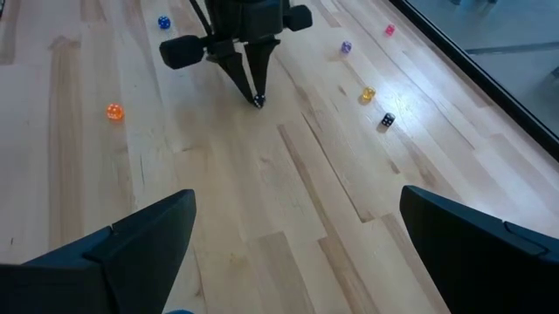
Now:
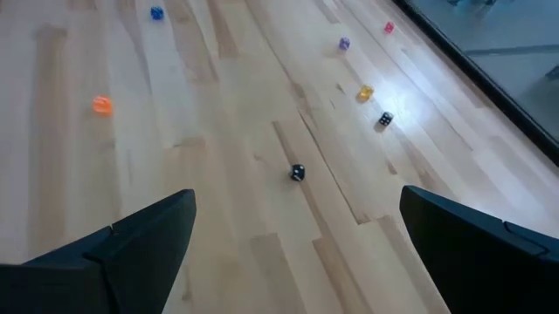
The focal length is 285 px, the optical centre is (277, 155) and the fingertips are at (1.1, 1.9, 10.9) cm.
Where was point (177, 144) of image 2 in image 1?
[186, 148]
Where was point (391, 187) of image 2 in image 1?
[394, 185]
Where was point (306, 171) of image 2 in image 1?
[311, 172]
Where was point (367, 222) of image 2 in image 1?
[371, 220]
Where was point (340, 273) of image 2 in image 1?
[345, 271]
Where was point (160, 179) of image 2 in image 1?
[170, 182]
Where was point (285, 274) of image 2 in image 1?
[292, 272]
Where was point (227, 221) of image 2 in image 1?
[235, 222]
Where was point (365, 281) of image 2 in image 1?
[370, 278]
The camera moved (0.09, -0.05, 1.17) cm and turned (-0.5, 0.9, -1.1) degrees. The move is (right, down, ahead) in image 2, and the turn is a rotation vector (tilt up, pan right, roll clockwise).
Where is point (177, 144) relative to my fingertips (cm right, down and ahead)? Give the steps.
Match in image 1: (186, 148)
Lens distortion: small
With the camera's turn undone = (186, 148) rotated by (0.5, -0.9, 1.1) degrees = (181, 144)
Shift in x = 181 - 177 = 4 px, too small to triangulate
Depth: about 31.6 cm
Right of the camera = (x - centre x) * depth / focal length = (177 - 277) * 31.6 / 285 = -11.1 cm
Down from the camera = (y - centre y) * depth / focal length = (144 - 155) * 31.6 / 285 = -1.2 cm
Offset = (right, down, depth) - fingertips = (-11.1, -1.2, 31.6) - (1.1, 1.9, 10.9) = (-12.2, -3.1, 20.7) cm
Between the fingers? no
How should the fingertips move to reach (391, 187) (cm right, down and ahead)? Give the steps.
Match in image 1: (394, 185)
Lens distortion: small
With the camera's turn undone = (394, 185) rotated by (0.5, -0.9, 1.1) degrees = (388, 184)
Shift in x = 388 - 391 = -3 px, too small to triangulate
Depth: about 34.0 cm
Right of the camera = (x - centre x) * depth / focal length = (391 - 277) * 34.0 / 285 = 13.6 cm
Down from the camera = (y - centre y) * depth / focal length = (187 - 155) * 34.0 / 285 = 3.8 cm
Offset = (right, down, depth) - fingertips = (13.6, 3.8, 34.0) - (1.1, 1.9, 10.9) = (12.5, 1.9, 23.1) cm
Between the fingers? no
